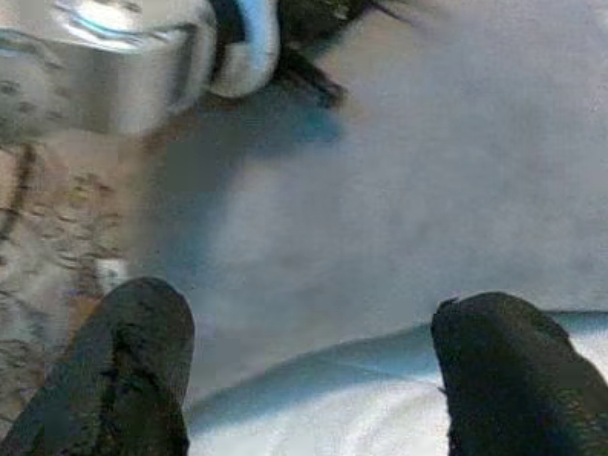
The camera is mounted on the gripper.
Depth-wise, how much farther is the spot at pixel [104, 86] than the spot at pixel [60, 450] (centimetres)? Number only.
18.7
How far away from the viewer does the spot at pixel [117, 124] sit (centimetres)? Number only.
26.0
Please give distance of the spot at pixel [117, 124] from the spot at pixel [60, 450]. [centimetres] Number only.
21.9
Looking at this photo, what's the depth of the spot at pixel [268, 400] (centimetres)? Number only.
40.1
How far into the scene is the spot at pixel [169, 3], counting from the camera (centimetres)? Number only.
25.7
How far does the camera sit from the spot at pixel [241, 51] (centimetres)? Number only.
29.3
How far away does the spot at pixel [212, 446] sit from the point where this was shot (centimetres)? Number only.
38.5
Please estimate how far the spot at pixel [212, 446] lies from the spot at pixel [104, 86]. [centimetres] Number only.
23.9
